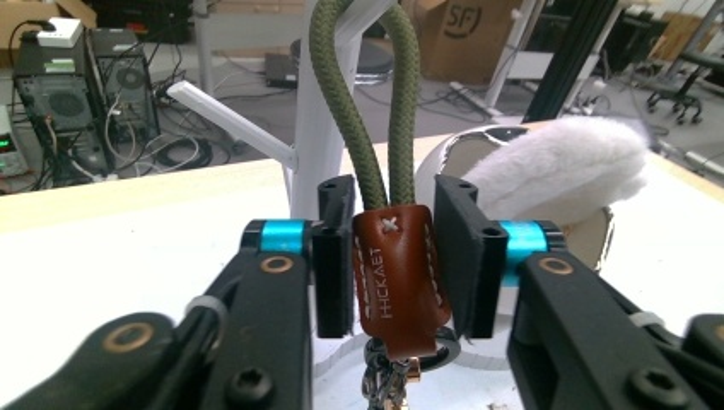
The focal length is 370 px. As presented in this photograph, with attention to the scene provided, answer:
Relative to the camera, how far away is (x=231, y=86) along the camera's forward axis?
1.977 meters

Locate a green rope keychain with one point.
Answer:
(361, 132)

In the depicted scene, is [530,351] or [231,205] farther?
[231,205]

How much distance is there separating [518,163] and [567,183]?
0.028m

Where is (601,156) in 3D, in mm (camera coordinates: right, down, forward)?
(118, -24, 181)

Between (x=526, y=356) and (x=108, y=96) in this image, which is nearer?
(x=526, y=356)

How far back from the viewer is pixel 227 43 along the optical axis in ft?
5.410

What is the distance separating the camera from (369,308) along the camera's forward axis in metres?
0.090

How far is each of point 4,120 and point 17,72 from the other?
0.677ft

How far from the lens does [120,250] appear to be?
10.53 inches

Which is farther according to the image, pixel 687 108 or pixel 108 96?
pixel 687 108

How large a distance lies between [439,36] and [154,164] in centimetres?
189.7

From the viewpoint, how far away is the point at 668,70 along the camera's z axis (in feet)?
10.982

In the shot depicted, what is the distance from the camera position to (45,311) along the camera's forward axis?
0.223 metres

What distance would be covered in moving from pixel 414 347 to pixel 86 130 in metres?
1.452

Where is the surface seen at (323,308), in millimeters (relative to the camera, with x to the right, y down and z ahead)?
(-9, 24, 85)

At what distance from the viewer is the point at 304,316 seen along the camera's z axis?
0.060 metres

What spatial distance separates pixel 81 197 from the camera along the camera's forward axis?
0.308 m
